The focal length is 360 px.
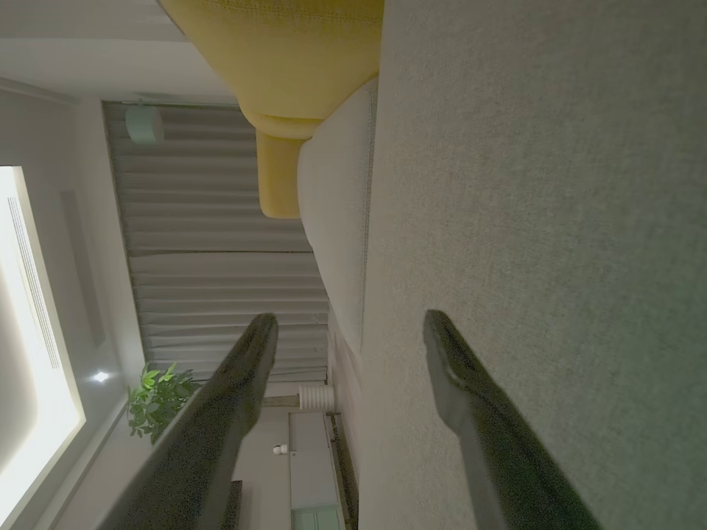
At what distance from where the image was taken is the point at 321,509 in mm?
2359

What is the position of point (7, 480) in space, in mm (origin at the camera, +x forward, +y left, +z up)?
(2277, 2440, -1510)

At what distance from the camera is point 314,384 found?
4.05 meters

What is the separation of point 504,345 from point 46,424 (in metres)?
3.83

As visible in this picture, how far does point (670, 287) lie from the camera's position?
3.96 inches

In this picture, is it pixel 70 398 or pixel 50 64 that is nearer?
pixel 50 64

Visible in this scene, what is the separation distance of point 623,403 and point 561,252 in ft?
0.18

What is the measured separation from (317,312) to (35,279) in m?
2.63

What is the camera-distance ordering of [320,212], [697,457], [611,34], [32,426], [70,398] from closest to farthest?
[697,457], [611,34], [320,212], [32,426], [70,398]

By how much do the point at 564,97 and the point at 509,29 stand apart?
5.1 cm

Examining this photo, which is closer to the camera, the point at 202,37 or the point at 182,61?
the point at 202,37

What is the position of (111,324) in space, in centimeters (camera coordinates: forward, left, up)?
(372.4, 257.2, -63.4)

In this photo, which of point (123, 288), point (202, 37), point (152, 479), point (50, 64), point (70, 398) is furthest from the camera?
point (123, 288)

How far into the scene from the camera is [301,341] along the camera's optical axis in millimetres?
4366

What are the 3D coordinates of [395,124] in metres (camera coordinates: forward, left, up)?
(0.312, -0.035, 0.117)

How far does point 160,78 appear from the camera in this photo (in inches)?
95.14

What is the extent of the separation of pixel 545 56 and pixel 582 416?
5.36 inches

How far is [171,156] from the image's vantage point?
3635 millimetres

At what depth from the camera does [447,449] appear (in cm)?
21.2

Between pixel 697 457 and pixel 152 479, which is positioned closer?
pixel 152 479

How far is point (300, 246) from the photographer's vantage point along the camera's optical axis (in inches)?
160.58

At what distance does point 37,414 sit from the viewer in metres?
2.64

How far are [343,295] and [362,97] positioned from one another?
1.243 feet
